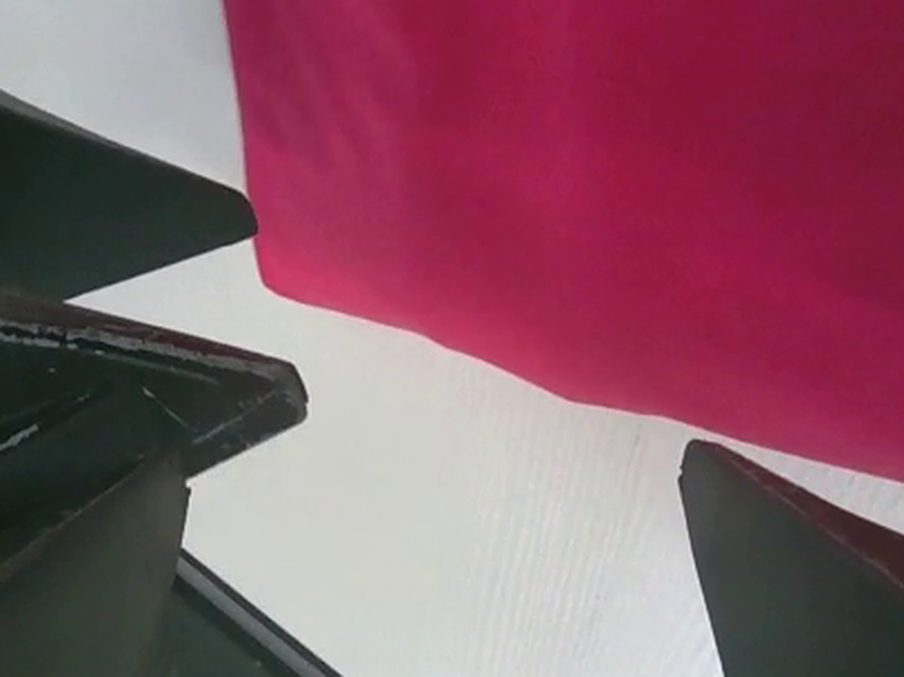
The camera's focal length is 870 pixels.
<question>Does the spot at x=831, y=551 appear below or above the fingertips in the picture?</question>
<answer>Below</answer>
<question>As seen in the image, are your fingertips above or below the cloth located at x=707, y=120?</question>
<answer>Below</answer>
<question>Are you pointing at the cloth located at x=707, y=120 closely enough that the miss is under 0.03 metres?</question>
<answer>No</answer>
